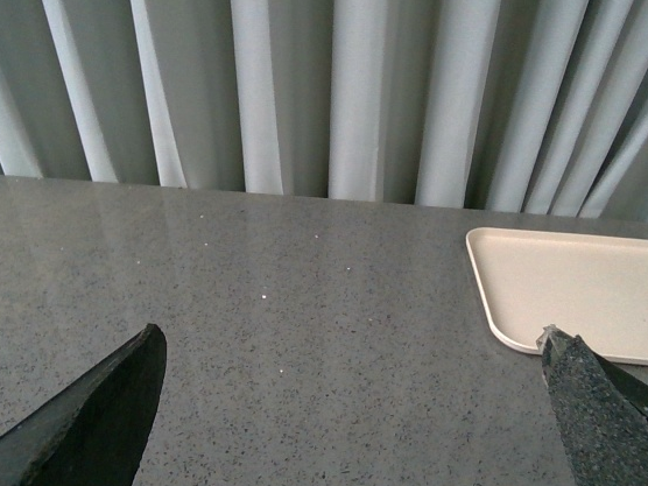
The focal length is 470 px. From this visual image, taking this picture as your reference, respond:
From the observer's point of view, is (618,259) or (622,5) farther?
(618,259)

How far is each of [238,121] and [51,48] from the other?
27.8 centimetres

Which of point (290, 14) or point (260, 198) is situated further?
point (260, 198)

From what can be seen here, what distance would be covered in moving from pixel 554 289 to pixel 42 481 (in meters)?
0.545

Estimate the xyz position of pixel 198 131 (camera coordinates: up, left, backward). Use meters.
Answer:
(0.162, 0.182, -0.668)

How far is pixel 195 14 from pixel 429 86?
12.43 inches

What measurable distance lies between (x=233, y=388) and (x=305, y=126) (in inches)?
16.09

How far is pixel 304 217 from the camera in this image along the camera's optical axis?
651 millimetres

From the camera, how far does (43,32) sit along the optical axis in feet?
2.053

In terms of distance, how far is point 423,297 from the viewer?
0.498 meters

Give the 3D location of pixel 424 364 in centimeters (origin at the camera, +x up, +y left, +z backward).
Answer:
(-10.7, -8.9, -41.4)

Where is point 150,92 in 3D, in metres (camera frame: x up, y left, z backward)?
(0.203, 0.234, -0.619)

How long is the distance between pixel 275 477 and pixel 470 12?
0.513 meters

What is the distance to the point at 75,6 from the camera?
572mm

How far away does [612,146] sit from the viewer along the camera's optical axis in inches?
24.59

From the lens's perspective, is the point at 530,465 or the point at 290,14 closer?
the point at 530,465

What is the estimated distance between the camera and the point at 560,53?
0.540 m

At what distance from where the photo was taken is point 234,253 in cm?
56.1

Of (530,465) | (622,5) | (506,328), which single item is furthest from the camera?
(622,5)

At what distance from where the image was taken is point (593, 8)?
20.50 inches

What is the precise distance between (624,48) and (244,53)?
0.445m

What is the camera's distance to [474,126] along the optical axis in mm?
619

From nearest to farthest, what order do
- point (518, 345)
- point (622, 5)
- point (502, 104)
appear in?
point (518, 345) → point (622, 5) → point (502, 104)
